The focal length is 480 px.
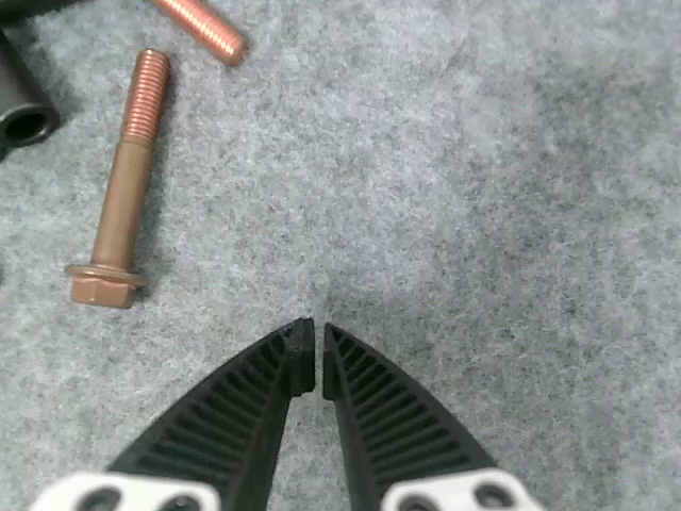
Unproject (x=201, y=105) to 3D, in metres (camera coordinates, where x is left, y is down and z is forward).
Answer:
(0.045, -0.045, 0.144)

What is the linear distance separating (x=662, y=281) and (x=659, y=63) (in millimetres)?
67

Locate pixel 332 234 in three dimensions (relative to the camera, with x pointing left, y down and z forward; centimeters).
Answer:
(0.5, -0.6, 14.1)

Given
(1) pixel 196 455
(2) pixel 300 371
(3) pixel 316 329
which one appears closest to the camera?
(1) pixel 196 455

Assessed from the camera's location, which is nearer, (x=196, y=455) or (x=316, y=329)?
(x=196, y=455)

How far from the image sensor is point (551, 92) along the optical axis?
0.480 feet

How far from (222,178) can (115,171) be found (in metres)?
0.029

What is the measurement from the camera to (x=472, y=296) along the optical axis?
0.459 feet

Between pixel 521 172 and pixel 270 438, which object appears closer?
pixel 270 438

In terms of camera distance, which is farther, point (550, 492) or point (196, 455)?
point (550, 492)

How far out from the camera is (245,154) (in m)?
0.143

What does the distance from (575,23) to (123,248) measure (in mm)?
149

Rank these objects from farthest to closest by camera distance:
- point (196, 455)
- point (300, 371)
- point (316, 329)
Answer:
point (316, 329) > point (300, 371) > point (196, 455)

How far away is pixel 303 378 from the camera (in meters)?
0.119

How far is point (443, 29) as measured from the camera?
148mm

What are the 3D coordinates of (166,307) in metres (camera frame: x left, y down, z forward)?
(0.053, 0.015, 0.138)

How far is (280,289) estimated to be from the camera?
0.139 m

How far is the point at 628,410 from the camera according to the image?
13.7 cm

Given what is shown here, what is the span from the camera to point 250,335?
0.138 metres

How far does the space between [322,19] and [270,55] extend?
0.020 m

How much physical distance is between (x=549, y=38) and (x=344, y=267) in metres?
0.095

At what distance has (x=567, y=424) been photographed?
137mm

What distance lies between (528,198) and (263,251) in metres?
0.080
